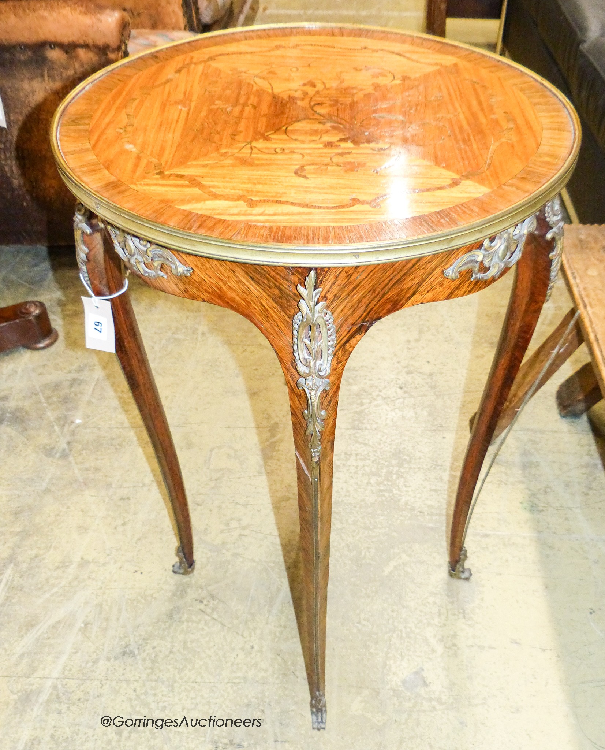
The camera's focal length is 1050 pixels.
what depth is the cabriole leg @ 134,369 at
Measure in centimetres. A rough figure will do. Tell me briefly. The cabriole leg @ 134,369 appears at a camera distance of 129 cm.
Estimate the extra distance from the camera to point 137,149 compared with the brass edge molding @ 313,252. Measure in centimetres. A rough figure will do. Tell me briefly. Point 137,149 is farther from the camera than the brass edge molding @ 313,252 by 16 cm.
If you measured from the camera, would point 430,74 or point 106,453 be closer? Tell me briefly. Comparing point 430,74 with point 106,453, the nearer to the camera is point 430,74.
I want to know how far point 403,49 is from the camera. Measure in centimetres. A rough figure will do. Tell me briefly. From the viewpoint of this photo, point 403,49 is 138 cm away.
What distance is there between the brass edge molding @ 313,252 and point 106,453? Measure in centimetres. A rough figure will do. Tell me briefly. Taking depth into account, the brass edge molding @ 313,252 and point 106,453 are 85 cm apart.
